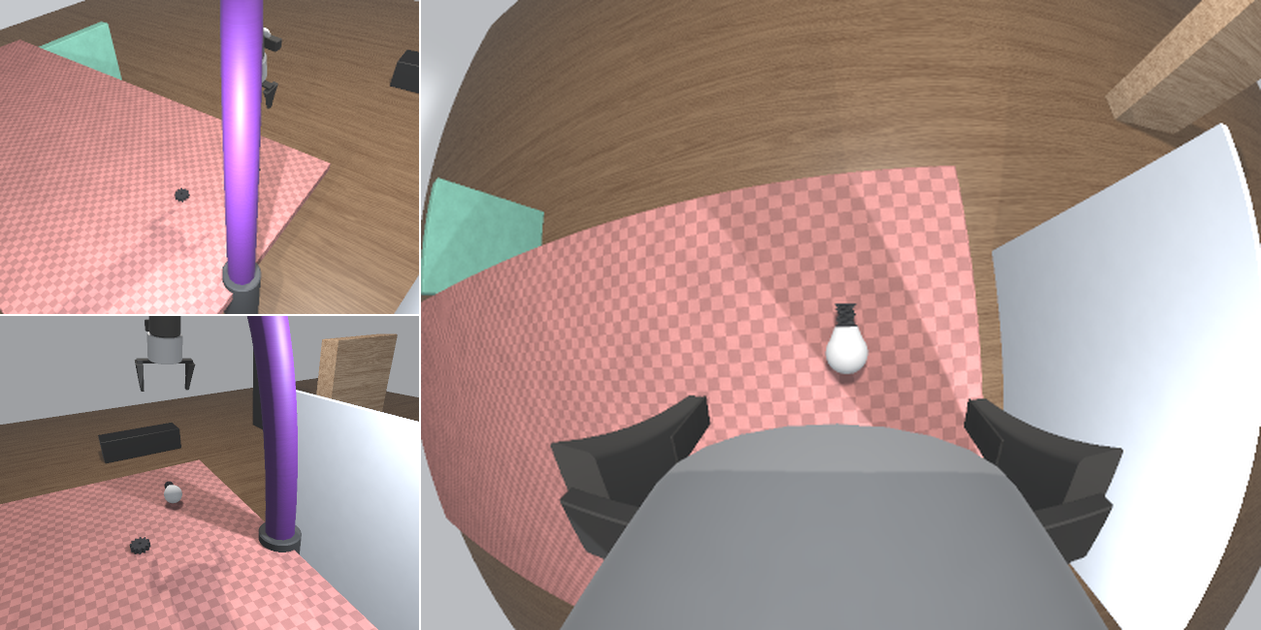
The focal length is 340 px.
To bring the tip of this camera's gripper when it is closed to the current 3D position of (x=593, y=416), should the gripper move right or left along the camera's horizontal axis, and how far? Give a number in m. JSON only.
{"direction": "left", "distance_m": 0.399}

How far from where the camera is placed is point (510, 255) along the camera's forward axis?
42.85 inches

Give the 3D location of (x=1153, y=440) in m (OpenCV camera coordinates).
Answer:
(0.538, 0.216, 0.387)

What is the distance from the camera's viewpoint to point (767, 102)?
121.8 cm

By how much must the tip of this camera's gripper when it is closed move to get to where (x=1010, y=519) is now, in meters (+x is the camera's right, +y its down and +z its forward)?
(0.019, -0.014, -0.089)

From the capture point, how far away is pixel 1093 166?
1.12 m

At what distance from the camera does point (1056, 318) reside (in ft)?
2.45

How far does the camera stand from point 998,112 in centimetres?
115.0

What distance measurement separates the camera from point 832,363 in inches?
14.69

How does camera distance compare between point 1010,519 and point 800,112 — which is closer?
point 1010,519

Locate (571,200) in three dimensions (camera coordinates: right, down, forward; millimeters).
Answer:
(-1367, -577, 1291)

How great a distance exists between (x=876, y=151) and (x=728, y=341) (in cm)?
103.8

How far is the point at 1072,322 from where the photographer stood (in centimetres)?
67.0

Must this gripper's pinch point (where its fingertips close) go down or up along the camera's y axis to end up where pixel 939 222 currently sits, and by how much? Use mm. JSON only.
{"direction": "up", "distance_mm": 151}

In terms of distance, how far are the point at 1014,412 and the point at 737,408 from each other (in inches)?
38.78

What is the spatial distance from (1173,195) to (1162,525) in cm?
53.7

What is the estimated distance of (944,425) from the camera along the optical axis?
40.2 centimetres

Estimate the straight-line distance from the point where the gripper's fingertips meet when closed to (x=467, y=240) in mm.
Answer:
1800

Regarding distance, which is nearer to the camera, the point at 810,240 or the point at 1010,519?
the point at 1010,519

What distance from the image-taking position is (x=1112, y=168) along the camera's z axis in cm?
110.7

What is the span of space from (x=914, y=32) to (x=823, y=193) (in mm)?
1424

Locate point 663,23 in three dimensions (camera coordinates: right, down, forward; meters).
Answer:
(-1.028, -1.682, 1.278)

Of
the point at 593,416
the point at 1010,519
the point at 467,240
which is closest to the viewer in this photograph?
the point at 1010,519

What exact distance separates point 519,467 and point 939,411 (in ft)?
2.82

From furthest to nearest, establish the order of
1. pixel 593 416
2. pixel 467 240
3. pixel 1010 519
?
pixel 467 240 > pixel 593 416 > pixel 1010 519

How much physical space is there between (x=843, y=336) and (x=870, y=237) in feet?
0.43

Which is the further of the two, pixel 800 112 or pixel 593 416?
pixel 800 112
